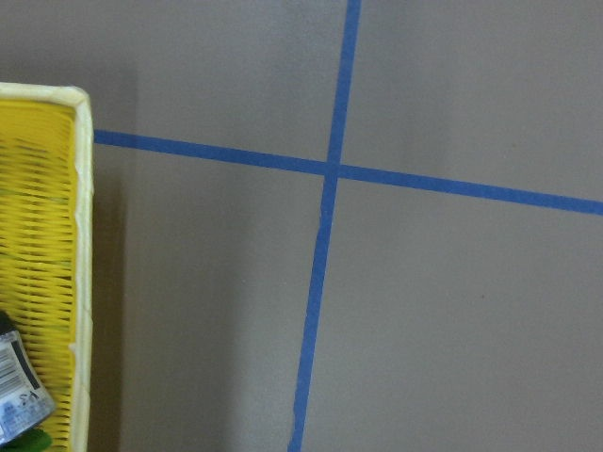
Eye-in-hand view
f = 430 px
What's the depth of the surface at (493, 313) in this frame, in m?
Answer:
0.328m.
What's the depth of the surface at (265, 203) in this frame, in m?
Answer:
0.321m.
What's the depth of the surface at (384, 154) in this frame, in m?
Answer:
0.324m.
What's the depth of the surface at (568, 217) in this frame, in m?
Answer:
0.330m.
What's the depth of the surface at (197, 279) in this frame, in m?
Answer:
0.319m.
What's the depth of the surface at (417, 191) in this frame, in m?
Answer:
0.326m.
